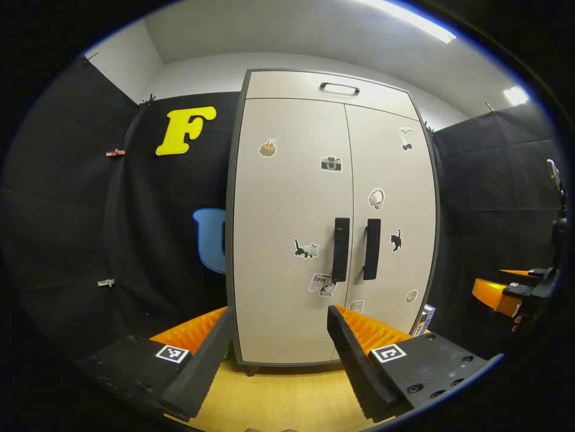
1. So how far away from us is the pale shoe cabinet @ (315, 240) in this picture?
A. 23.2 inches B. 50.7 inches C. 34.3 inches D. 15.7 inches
D. 15.7 inches
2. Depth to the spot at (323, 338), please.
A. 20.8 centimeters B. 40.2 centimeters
B. 40.2 centimeters
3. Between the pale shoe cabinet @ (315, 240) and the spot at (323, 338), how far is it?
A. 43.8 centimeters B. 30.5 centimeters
B. 30.5 centimeters
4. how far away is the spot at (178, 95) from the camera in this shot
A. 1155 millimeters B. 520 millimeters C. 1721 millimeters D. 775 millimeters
D. 775 millimeters
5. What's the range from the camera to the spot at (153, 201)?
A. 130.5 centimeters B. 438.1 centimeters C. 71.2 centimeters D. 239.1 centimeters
C. 71.2 centimeters
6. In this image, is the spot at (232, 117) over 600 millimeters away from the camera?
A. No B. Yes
B. Yes
